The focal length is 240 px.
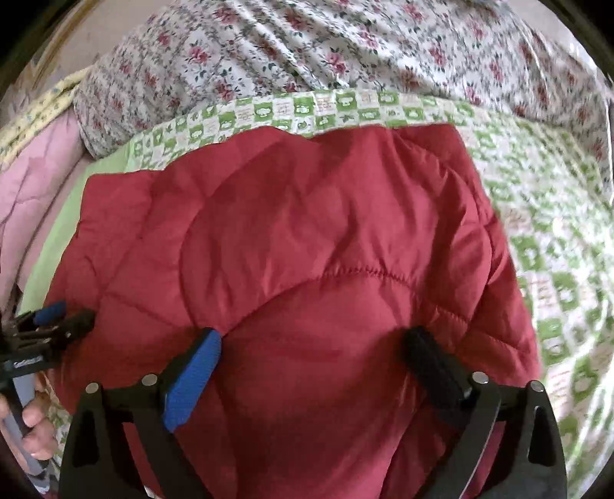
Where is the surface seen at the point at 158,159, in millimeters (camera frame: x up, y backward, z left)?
(242, -432, 360)

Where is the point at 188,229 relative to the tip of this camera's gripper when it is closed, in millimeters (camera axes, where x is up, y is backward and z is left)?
(58, -6, 79)

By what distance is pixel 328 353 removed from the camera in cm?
9.2

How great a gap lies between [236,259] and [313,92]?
1.388ft

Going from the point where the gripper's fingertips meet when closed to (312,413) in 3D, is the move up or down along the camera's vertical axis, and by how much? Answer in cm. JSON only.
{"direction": "down", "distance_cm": 2.5}

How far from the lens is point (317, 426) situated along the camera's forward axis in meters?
0.079

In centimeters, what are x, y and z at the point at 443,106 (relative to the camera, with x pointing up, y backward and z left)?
(29.4, -32.1, -24.9)

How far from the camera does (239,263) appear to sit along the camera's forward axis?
108 millimetres

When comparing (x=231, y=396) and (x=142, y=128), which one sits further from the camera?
(x=142, y=128)

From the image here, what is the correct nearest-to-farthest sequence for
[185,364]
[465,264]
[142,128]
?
[185,364] < [465,264] < [142,128]

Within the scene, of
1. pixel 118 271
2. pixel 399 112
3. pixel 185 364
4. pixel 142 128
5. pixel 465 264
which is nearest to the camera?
pixel 185 364

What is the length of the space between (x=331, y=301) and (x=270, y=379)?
0.140 feet

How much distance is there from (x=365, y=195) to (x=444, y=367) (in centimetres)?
8.7

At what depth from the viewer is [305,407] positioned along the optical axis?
84 millimetres

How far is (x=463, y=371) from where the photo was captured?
6.6 cm

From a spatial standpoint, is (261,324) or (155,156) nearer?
(261,324)

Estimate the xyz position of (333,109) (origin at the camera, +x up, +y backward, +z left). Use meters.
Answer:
(0.286, -0.372, -0.041)

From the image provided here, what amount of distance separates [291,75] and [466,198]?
1.429ft

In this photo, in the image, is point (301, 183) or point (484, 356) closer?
point (484, 356)

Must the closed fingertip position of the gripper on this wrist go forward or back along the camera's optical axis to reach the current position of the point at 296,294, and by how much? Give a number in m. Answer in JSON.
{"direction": "back", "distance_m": 0.028}

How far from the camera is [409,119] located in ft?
1.058

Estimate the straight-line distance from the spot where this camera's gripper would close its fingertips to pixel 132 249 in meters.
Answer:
0.136

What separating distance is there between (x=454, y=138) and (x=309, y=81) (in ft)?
1.185

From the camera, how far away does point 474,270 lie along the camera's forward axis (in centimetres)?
9.6

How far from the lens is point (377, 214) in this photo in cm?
10.9

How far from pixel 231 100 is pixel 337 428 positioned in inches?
21.49

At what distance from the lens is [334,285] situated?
10.0 centimetres
